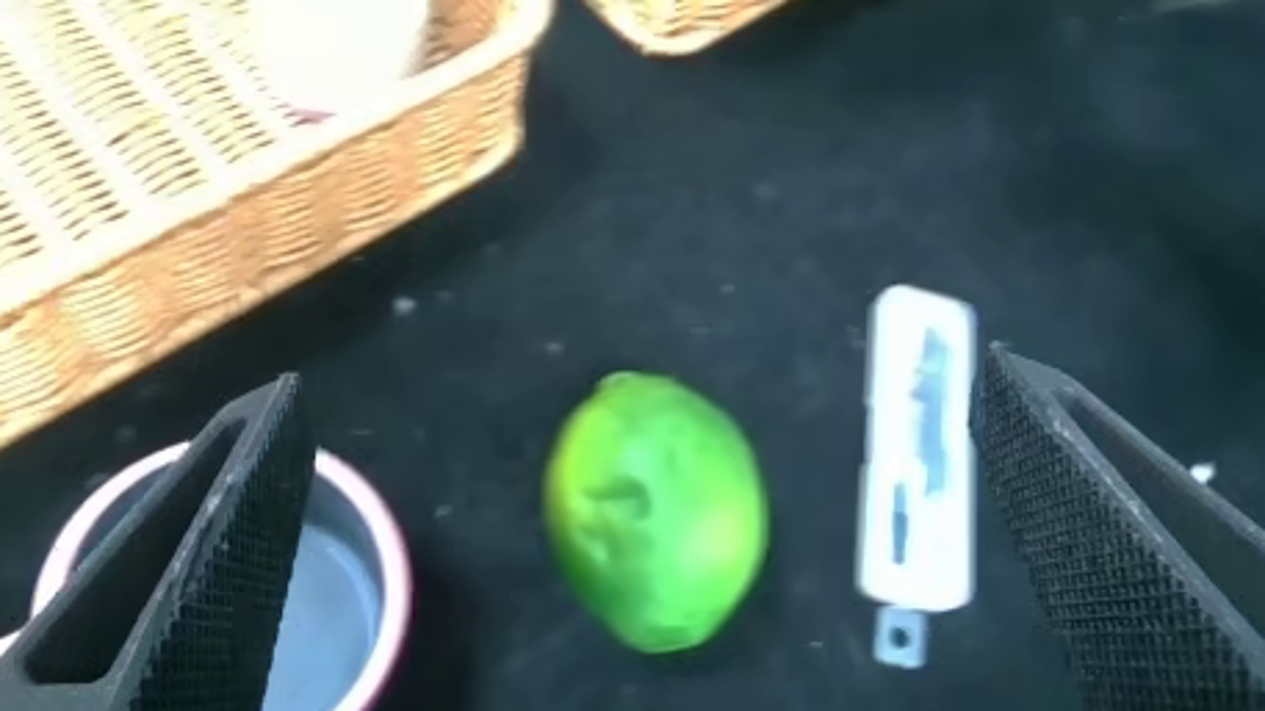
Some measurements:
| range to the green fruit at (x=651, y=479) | 25.2 centimetres |
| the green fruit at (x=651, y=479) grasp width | 7.0 centimetres |
